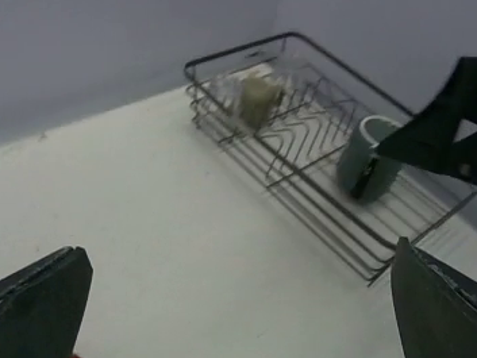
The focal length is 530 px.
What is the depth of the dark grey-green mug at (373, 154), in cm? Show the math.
True span: about 12.7 cm
Endpoints: (352, 198), (391, 120)
Apparent span = sqrt((391 - 352)^2 + (198 - 120)^2) = 87 px
Depth = focal length * true span / apparent span = 530 * 12.7 / 87 = 77.4 cm
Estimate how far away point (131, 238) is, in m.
0.658
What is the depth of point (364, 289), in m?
0.686
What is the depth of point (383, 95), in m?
0.836
